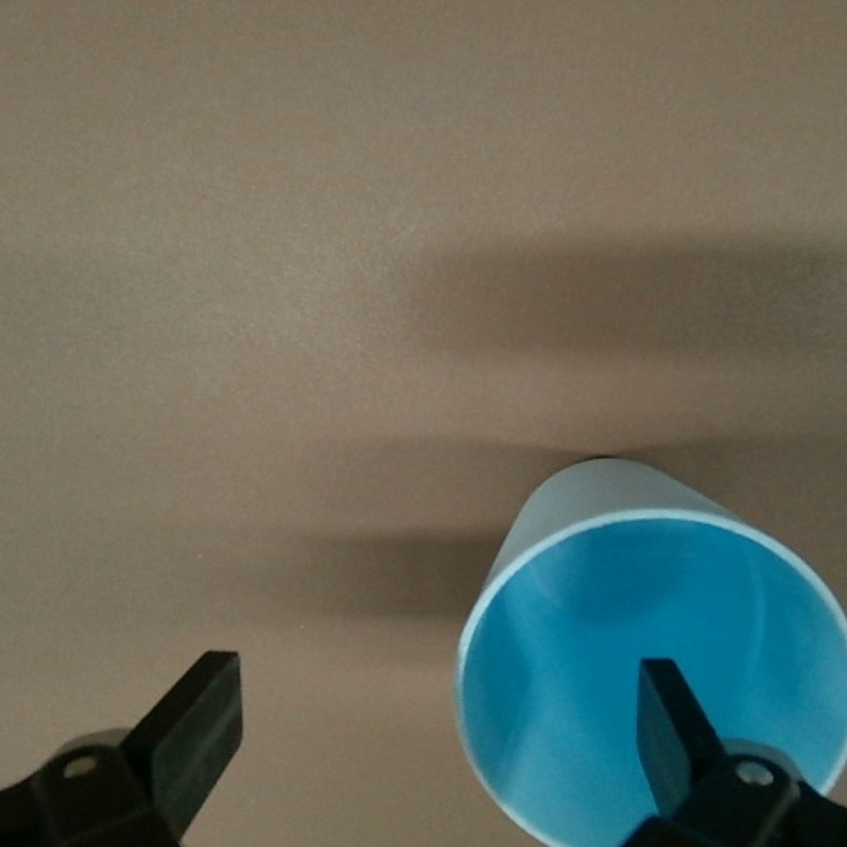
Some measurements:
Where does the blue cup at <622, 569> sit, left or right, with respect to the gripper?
Right
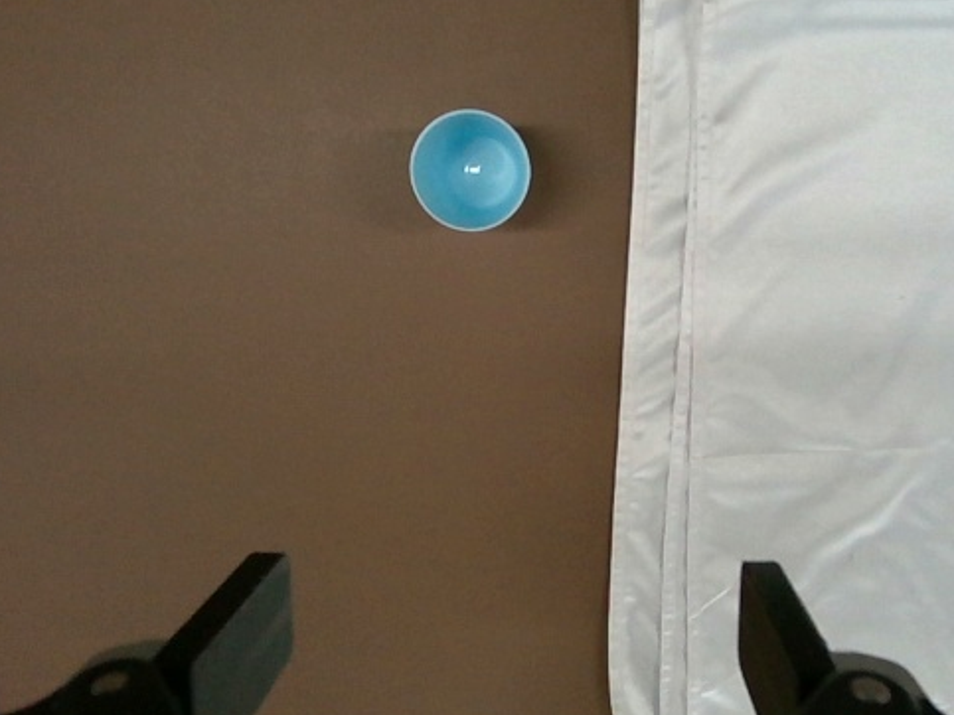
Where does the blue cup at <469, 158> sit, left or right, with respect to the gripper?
Left
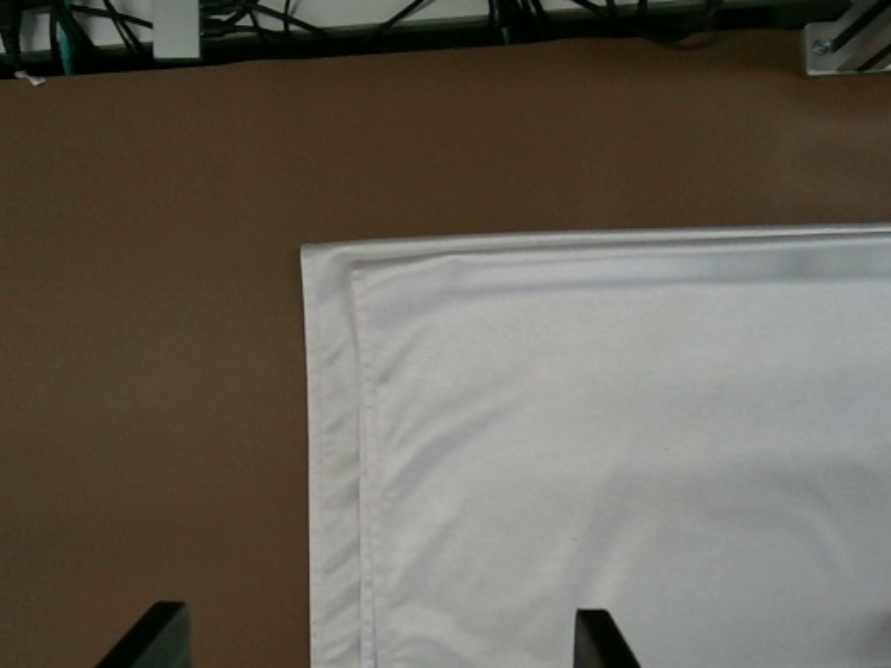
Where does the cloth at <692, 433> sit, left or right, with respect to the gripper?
Right
